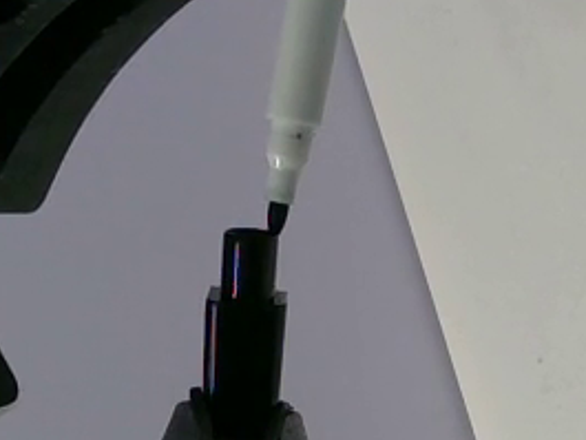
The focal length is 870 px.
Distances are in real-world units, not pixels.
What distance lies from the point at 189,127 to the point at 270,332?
0.65 meters

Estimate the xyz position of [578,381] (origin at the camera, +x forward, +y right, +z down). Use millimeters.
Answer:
(522, 174, 99)

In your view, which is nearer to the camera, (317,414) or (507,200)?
(507,200)

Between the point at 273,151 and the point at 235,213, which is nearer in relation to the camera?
the point at 273,151

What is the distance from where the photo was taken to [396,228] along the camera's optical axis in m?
0.76

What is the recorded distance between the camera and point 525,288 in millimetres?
566

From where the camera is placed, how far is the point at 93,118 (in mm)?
762

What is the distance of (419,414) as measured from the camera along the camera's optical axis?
70.1cm

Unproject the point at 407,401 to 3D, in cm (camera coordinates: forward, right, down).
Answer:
(70.4, 9.5, 15.0)

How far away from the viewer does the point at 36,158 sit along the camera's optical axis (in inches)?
6.59

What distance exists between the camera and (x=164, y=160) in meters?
0.76

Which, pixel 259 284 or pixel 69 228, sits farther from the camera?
pixel 69 228

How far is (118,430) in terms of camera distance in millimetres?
664

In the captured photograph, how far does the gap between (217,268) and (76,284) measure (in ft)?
0.38

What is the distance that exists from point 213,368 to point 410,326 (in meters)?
0.60

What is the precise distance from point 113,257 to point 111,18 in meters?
0.58

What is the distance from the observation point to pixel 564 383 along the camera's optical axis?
537mm

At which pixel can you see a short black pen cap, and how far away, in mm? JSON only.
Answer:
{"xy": [246, 332], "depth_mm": 137}
